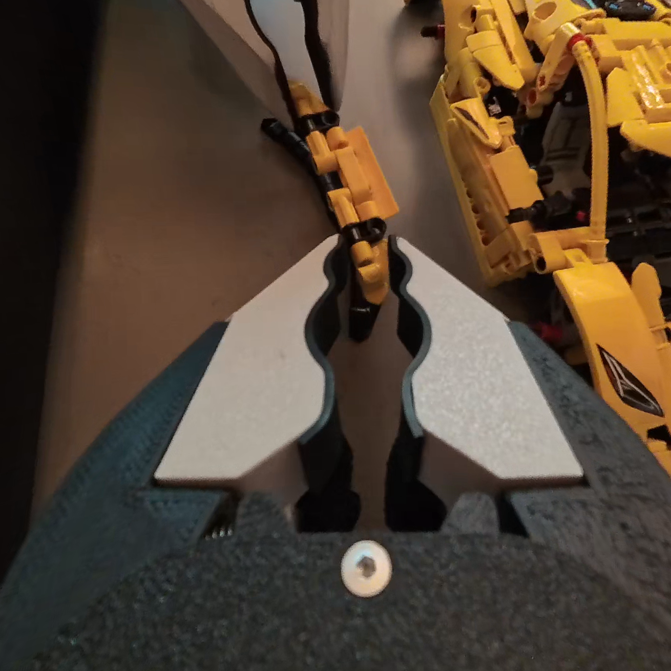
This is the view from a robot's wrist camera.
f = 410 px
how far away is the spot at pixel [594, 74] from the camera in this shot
12.4 cm.
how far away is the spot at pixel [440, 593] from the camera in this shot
5.1 cm.
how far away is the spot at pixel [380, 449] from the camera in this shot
16.0 cm.
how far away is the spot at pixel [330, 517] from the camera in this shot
15.4 cm.
